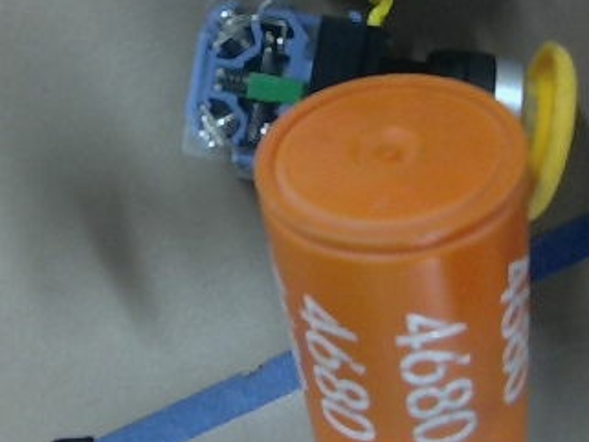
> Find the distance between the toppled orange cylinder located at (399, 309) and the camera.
13.6 cm
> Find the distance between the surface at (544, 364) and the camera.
21.4 cm
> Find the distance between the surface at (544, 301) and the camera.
21.1 cm
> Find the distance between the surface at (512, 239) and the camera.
13.7 cm
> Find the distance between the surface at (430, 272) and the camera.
13.2 cm
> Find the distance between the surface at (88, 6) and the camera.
19.2 cm
